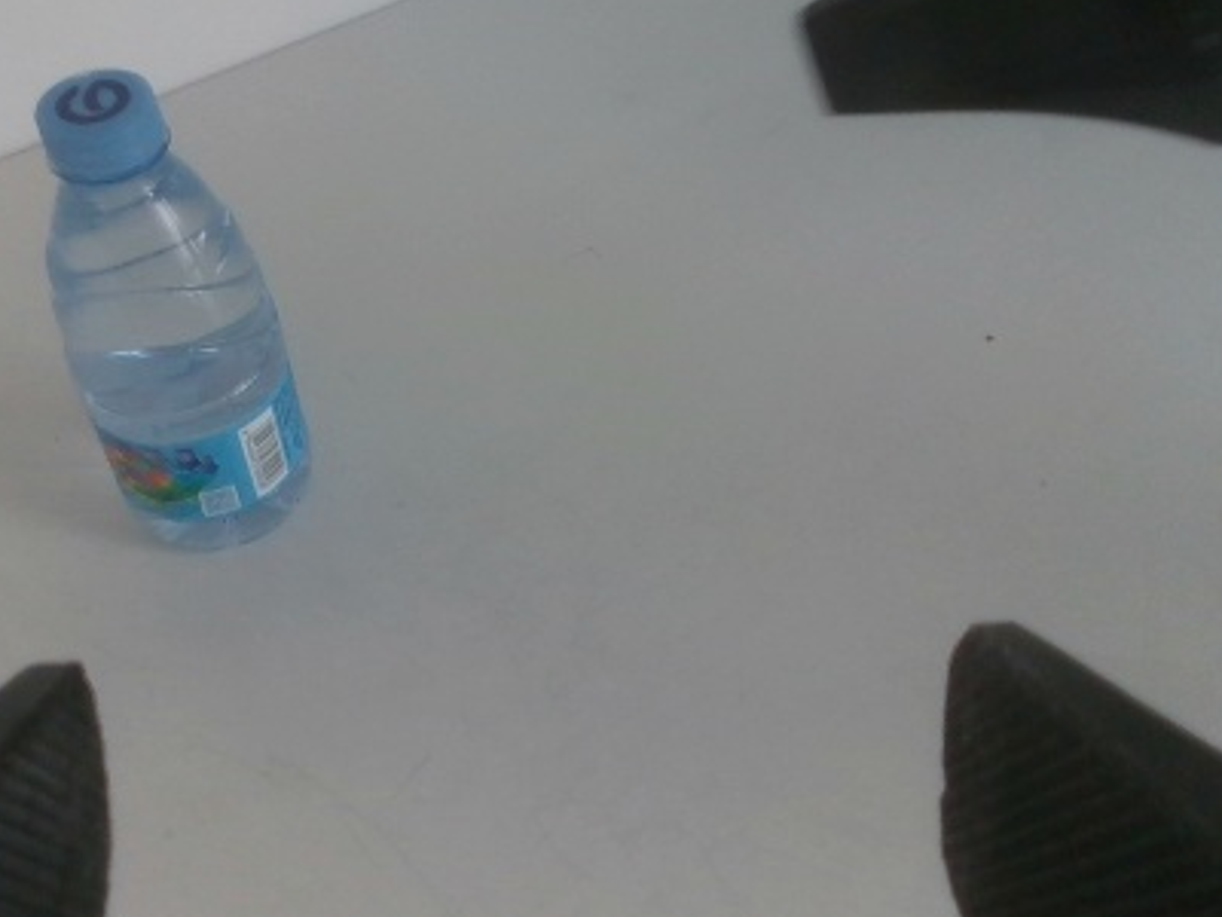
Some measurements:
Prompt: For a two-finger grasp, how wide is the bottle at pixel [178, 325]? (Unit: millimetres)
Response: 60 mm

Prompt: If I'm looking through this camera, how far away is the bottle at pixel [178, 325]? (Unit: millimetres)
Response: 401 mm

